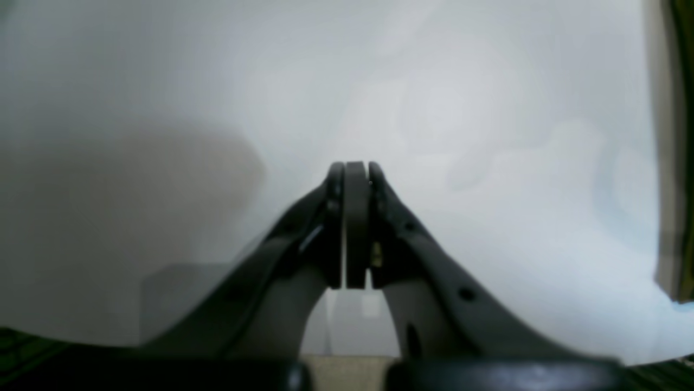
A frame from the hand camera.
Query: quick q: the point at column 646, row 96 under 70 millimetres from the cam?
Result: no
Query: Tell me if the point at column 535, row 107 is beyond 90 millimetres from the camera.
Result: yes
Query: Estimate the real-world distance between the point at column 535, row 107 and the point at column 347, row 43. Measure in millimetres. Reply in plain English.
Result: Straight-line distance, the point at column 535, row 107 to the point at column 347, row 43: 107 millimetres.
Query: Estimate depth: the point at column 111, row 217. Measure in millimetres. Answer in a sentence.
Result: The distance from the camera to the point at column 111, row 217 is 161 millimetres.
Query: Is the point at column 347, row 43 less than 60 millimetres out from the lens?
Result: no
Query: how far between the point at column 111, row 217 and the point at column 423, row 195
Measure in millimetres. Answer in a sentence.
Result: The 3D distance between the point at column 111, row 217 and the point at column 423, row 195 comes to 172 millimetres.
